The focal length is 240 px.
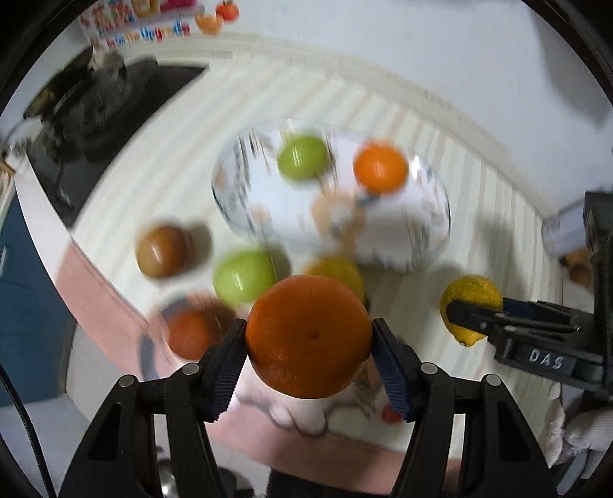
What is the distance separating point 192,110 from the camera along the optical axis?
29.2 centimetres

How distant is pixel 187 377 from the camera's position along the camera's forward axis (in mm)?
63

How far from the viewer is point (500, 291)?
0.263 metres

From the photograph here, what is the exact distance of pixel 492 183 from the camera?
1.007 feet

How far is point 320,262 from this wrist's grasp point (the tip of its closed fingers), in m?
0.081

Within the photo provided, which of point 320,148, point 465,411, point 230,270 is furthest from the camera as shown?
point 320,148

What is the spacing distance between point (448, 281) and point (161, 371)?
0.362 m

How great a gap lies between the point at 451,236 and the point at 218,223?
0.297 meters

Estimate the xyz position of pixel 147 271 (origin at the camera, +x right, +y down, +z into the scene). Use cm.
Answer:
(-15.4, 1.0, 18.6)

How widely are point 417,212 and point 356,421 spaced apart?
10.15 inches

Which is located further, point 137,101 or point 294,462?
point 137,101

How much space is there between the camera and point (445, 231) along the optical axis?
0.244 meters

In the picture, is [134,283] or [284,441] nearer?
[284,441]

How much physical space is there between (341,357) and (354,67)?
0.422 m

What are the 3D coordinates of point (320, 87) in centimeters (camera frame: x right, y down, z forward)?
(2.1, -29.2, 31.9)

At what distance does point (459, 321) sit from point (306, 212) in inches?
7.34

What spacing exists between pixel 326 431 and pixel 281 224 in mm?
235

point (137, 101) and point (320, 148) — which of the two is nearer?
point (320, 148)

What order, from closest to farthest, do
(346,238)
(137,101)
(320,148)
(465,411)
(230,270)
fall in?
(465,411) < (230,270) < (320,148) < (346,238) < (137,101)

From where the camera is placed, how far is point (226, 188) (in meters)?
0.241

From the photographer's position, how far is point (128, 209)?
0.249m

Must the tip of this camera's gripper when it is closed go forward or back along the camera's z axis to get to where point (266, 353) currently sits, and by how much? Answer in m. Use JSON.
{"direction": "back", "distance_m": 0.039}

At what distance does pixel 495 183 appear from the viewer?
1.012ft

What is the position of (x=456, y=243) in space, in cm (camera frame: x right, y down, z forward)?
(19.9, -2.3, 27.2)

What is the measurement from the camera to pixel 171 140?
277mm

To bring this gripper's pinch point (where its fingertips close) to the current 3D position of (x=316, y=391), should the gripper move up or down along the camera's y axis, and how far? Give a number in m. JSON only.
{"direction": "down", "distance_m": 0.022}

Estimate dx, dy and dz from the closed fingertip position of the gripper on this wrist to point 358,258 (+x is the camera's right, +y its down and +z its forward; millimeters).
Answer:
(49, -37, 98)
